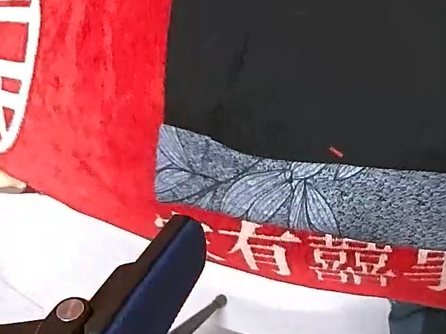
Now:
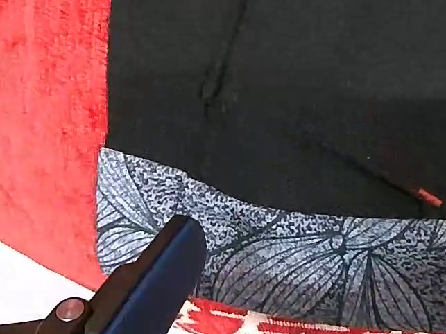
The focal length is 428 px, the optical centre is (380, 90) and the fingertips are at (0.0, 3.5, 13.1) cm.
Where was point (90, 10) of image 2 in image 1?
[153, 43]
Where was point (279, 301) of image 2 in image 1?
[256, 209]
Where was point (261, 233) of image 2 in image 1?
[249, 170]
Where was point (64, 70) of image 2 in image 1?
[135, 79]
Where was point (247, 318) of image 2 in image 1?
[241, 233]
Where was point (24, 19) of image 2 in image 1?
[104, 45]
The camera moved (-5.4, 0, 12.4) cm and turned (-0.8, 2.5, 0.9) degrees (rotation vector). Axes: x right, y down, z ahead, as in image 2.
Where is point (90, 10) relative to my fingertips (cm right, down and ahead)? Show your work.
Same point in image 1: (153, 43)
Lens distortion: too large to triangulate
Depth by eye ≈ 16.4 cm
Right of the camera ≈ -13.5 cm
Down from the camera ≈ -3.7 cm
From the fingertips = (right, down, depth) - fingertips = (-13.5, -3.7, 16.4) - (0.0, 3.5, 13.1) = (-13.5, -7.2, 3.3) cm
Between the fingers? no
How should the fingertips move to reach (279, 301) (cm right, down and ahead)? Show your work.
Same point in image 1: (256, 209)
Lens distortion: too large to triangulate
Depth by eye ≈ 13.8 cm
Right of the camera ≈ -3.6 cm
Down from the camera ≈ 7.6 cm
From the fingertips = (right, down, depth) - fingertips = (-3.6, 7.6, 13.8) - (0.0, 3.5, 13.1) = (-3.6, 4.1, 0.7) cm
Between the fingers? no
